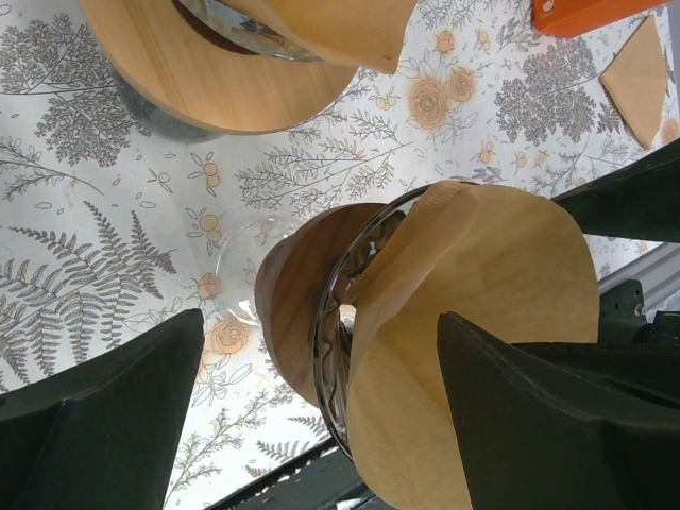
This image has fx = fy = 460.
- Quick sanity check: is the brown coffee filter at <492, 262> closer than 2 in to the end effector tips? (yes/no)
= No.
